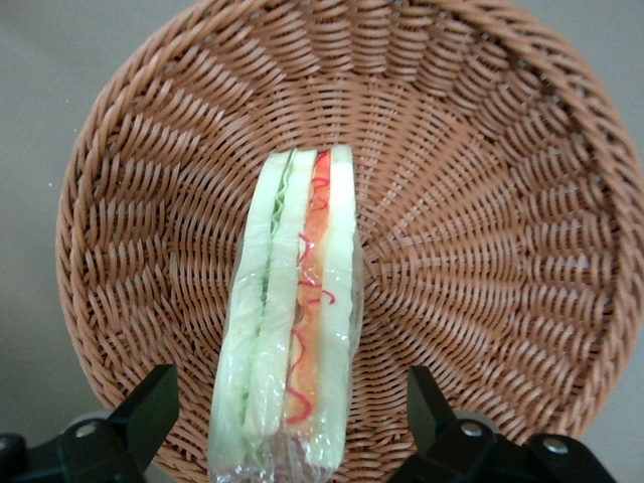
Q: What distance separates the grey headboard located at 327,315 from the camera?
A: This photo doesn't show any grey headboard.
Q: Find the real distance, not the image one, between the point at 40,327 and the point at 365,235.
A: About 229 mm.
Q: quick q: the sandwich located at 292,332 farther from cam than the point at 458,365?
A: No.
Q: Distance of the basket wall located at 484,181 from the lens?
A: About 220 mm.
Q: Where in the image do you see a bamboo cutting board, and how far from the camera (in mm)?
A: I don't see a bamboo cutting board.
